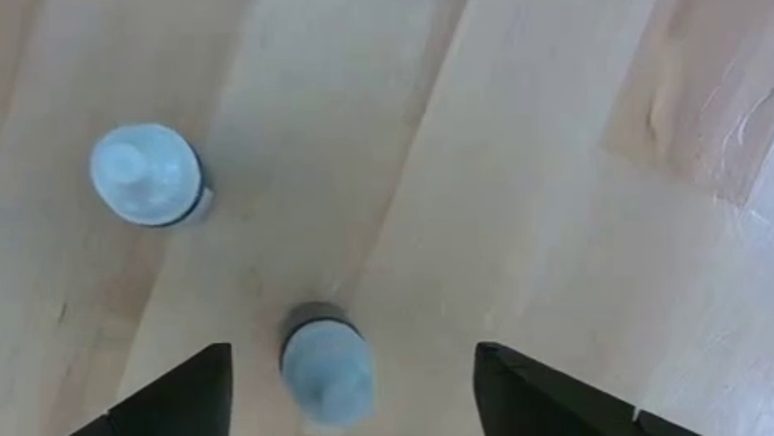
<question>What's the lateral misalignment of the white cap at x=144, y=164 relative to the jaws?</question>
<answer>Left 3.7 cm.</answer>
<question>how about the white cap at x=144, y=164, up or down from the tool axis in the gripper cam?</question>
<answer>Up.</answer>
<question>From where this photo was taken, how far away is the white cap at x=144, y=164?</question>
<answer>Around 8.5 cm.</answer>
